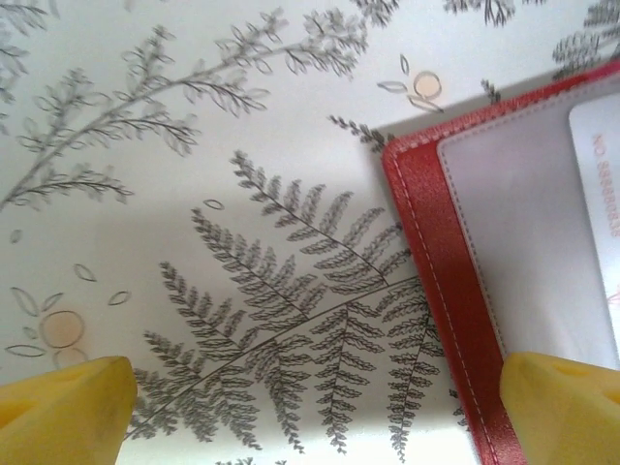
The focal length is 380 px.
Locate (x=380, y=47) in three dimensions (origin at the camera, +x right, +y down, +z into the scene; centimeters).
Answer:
(1.8, -5.1, 10.4)

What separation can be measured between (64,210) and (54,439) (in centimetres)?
6.4

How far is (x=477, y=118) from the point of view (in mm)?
102

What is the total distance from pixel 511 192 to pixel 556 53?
0.132ft

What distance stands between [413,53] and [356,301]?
0.233 feet

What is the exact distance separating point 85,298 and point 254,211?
5.6 cm

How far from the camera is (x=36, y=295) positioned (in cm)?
10.9

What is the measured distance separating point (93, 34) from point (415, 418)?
143 mm

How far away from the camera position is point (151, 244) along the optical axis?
0.353ft

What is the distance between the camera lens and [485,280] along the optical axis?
0.107 meters

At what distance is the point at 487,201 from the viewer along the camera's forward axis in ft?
0.343

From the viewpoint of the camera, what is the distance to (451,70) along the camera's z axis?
10.4 centimetres

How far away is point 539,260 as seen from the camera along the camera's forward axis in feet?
0.343

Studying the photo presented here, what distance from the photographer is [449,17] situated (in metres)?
0.103

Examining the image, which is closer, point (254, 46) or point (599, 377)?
point (599, 377)

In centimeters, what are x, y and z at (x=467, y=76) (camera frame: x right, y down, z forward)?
(4.3, -4.4, 10.4)

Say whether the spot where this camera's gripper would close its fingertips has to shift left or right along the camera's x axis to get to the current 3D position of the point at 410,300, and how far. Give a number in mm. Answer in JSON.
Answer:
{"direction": "right", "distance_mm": 26}

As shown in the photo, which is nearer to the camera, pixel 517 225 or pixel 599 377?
pixel 599 377

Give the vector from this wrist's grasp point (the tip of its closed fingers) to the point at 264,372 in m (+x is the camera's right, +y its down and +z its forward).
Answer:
(-0.016, 0.006, 0.017)

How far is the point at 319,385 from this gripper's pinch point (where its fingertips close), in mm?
20

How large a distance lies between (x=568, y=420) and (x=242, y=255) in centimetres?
8.3

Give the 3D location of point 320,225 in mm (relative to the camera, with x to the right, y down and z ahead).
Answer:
(2, -2, 107)

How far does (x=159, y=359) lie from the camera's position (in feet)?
0.361

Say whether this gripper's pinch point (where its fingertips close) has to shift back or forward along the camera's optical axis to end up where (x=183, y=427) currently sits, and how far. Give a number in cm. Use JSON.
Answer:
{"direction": "forward", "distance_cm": 1.8}
